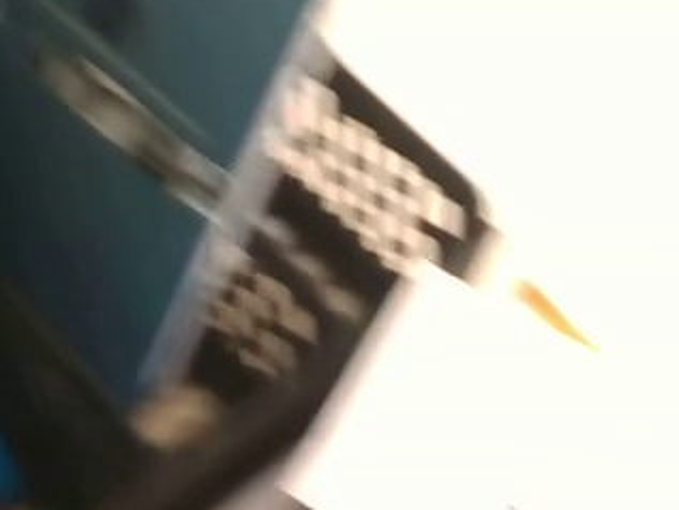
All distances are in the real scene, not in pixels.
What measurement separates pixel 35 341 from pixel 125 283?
0.150 feet

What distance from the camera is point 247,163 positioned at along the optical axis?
40.3cm

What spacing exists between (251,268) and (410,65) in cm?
22.4

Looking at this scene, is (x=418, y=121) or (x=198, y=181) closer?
(x=198, y=181)

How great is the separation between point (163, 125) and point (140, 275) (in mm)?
65

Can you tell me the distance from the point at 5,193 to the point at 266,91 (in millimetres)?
159

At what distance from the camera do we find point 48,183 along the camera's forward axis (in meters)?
0.478

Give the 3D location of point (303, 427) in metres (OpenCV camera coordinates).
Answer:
(-0.012, 0.059, 0.448)

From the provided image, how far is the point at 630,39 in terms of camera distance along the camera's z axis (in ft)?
2.454

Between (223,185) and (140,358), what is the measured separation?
0.318ft

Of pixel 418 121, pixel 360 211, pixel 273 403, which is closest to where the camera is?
pixel 273 403

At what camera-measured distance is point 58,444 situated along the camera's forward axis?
1.554 ft

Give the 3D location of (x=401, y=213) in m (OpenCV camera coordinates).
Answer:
(0.026, -0.018, 0.542)

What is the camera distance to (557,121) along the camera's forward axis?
27.43 inches

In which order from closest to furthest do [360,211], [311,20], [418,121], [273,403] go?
[311,20] < [273,403] < [360,211] < [418,121]

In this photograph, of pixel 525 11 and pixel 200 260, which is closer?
pixel 200 260

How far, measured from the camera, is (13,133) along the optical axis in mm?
481

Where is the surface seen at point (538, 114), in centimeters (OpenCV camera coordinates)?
(10.8, -7.6, 69.8)

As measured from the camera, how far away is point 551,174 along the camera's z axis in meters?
0.671

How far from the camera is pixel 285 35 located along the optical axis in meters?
0.370

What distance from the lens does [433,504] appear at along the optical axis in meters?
0.414

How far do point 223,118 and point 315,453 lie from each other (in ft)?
0.363

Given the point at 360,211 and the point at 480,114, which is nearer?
the point at 360,211
